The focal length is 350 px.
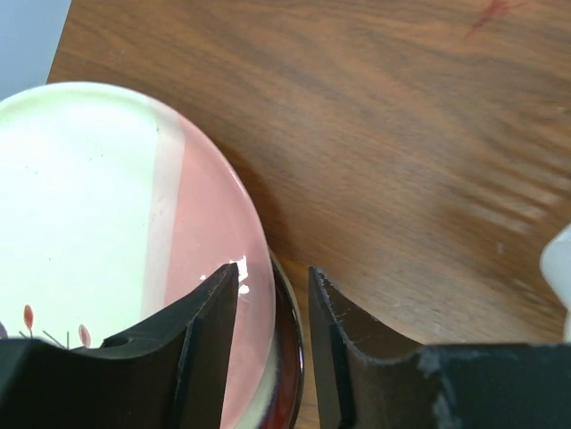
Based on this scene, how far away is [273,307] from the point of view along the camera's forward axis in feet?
0.506

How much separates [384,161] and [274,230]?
0.076 m

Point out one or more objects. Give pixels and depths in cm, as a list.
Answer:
- top plate (98, 206): 17.6 cm

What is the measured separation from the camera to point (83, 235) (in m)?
0.177

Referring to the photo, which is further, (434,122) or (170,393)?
(434,122)

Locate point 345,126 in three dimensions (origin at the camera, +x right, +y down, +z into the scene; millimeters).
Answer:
(31, -52, 198)

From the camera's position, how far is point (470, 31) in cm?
18.3

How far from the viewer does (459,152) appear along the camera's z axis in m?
0.190

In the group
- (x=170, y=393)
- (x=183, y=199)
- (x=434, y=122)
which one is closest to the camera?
(x=170, y=393)

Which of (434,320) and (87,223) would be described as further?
(434,320)

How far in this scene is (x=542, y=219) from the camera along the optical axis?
187mm

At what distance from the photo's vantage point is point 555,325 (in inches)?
7.52

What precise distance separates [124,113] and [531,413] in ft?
0.594

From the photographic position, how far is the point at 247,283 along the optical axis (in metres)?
0.158

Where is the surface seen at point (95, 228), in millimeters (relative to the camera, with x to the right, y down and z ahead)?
(-100, 6, 176)

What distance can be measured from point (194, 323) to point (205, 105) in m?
0.158

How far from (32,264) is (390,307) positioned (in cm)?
19.7

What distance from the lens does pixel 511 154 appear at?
18.6 cm
